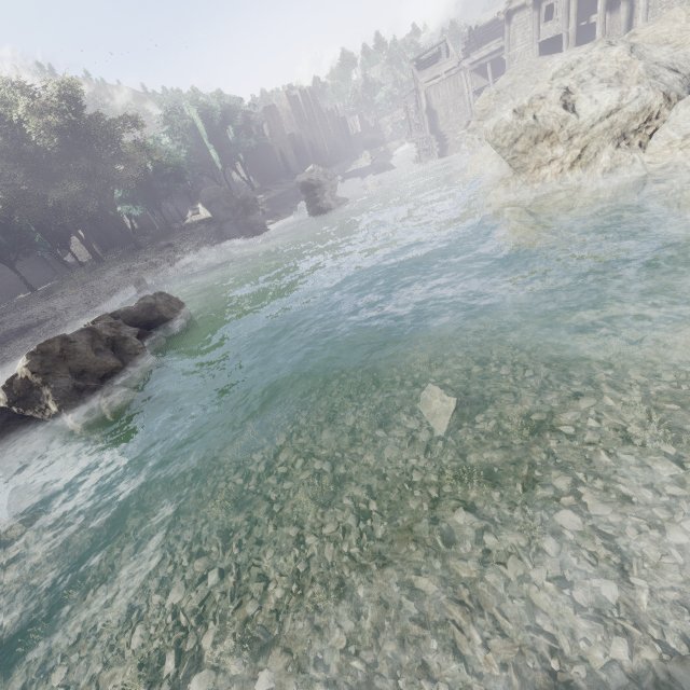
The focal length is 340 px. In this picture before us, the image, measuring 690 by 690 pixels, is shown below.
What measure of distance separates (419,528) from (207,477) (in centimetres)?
367

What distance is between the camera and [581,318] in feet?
22.8

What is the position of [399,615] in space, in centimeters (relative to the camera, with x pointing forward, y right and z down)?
(304, 48, 238)

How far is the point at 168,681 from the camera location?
3.29m

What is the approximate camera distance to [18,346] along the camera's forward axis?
13469mm

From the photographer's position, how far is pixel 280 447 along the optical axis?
5469mm

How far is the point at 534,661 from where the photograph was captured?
248cm

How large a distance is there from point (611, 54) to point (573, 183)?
14.3ft

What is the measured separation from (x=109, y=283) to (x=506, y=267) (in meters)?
20.7

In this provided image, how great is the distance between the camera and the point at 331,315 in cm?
967

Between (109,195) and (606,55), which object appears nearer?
(606,55)

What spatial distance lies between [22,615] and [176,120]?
46.3 metres

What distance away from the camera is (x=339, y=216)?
74.5 feet

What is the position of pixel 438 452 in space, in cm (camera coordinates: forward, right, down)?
(436, 118, 135)

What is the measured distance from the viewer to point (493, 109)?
67.3 feet

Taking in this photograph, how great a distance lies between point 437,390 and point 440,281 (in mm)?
5451

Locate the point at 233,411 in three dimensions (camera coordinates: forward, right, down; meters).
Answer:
(7.05, -2.28, 1.36)

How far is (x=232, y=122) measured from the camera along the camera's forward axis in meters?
40.5

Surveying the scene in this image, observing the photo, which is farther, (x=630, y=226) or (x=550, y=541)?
(x=630, y=226)

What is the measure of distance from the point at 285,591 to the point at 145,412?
5.78 metres

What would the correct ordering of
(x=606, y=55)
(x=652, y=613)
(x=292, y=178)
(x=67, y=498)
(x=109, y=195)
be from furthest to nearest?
(x=292, y=178) → (x=109, y=195) → (x=606, y=55) → (x=67, y=498) → (x=652, y=613)

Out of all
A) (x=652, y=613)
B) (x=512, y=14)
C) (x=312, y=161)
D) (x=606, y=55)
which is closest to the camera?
(x=652, y=613)

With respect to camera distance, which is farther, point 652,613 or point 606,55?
point 606,55
